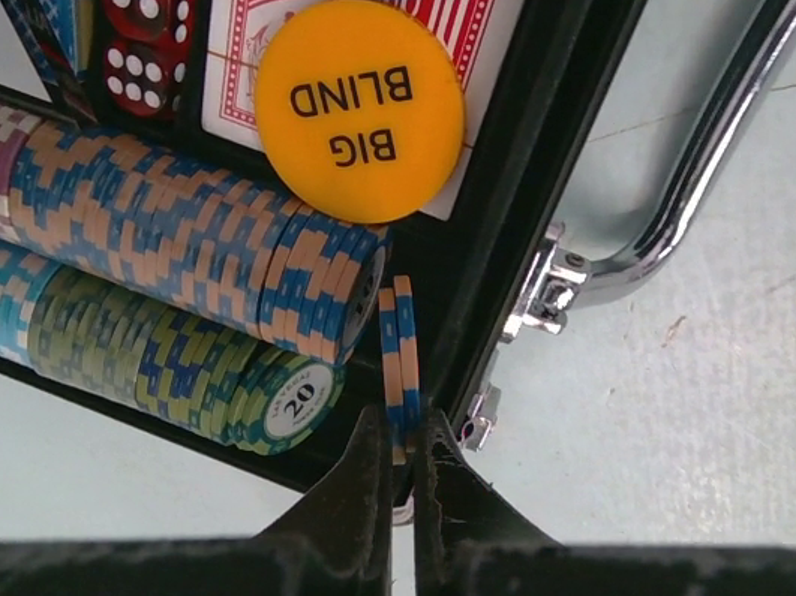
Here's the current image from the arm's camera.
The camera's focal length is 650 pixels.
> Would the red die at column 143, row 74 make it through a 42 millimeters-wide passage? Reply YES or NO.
YES
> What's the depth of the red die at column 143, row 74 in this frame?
about 153 millimeters
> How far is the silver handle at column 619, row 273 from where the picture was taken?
about 165 millimeters
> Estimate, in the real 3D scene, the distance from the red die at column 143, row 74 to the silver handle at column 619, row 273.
about 127 millimeters
